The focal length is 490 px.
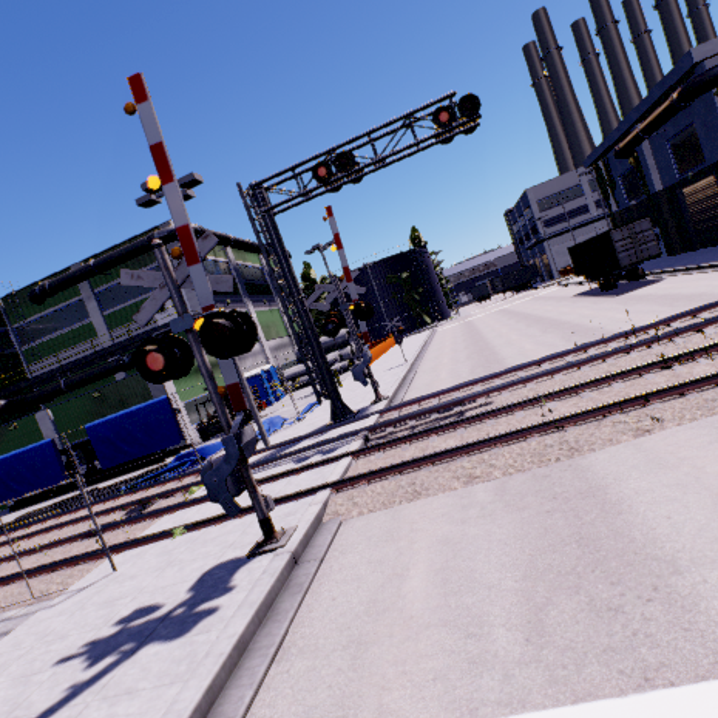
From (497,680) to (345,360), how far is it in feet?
142

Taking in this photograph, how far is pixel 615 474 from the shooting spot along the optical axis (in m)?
6.69

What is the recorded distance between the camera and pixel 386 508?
8395mm

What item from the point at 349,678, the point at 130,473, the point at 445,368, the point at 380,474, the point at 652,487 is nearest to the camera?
the point at 349,678

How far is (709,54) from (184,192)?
27.5 m

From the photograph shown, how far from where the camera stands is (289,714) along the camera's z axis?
442 centimetres

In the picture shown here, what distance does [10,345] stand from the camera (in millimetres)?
39057

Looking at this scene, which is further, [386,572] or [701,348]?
[701,348]

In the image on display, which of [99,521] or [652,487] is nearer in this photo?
[652,487]

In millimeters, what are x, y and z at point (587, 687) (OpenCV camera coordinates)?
(1678, 2420, 3569)

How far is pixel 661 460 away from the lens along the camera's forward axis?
6.60m

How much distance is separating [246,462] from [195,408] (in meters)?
24.9

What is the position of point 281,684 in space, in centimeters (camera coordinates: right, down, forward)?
(-77, 325, 486)

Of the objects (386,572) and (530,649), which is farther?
(386,572)

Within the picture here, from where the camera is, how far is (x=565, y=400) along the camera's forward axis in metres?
10.6

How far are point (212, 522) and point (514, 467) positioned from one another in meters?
6.39

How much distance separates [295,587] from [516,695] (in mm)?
3630

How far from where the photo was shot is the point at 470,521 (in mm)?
6891

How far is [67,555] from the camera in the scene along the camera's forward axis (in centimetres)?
1259

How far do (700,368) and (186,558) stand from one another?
10.4 m

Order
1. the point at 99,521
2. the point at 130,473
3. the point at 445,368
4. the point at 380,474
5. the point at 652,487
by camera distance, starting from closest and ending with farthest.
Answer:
the point at 652,487
the point at 380,474
the point at 99,521
the point at 445,368
the point at 130,473

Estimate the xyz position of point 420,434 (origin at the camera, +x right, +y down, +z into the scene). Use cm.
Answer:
(145, 179, 1154)

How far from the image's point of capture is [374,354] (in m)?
42.7
